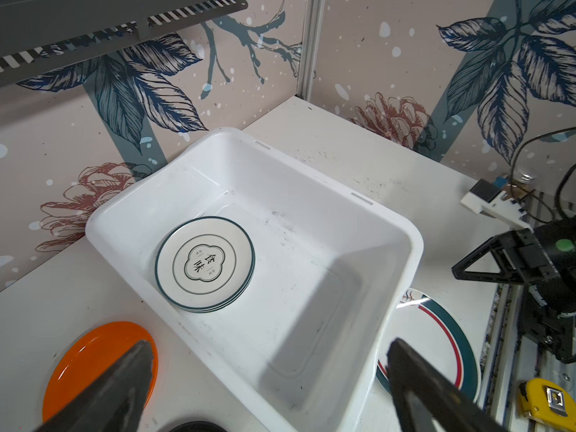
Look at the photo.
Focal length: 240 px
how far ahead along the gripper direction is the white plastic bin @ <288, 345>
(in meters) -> 0.204 meters
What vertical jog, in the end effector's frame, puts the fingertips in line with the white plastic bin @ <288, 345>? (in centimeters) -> Down 27.8 centimeters
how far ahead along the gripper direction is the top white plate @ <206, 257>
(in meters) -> 0.331 meters
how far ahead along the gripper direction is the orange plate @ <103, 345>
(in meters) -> 0.196 meters
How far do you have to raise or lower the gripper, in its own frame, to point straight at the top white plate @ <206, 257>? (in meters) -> Down 0.204 meters
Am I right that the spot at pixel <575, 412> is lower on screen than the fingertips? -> Yes
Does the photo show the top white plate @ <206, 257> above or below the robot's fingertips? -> Above
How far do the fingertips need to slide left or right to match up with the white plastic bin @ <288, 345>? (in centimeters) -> Right 3.6 centimeters
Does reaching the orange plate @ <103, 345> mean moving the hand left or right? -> Left
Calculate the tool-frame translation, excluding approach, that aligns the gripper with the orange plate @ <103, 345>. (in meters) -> Left 0.258 meters; down 0.263 meters
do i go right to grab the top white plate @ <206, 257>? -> No
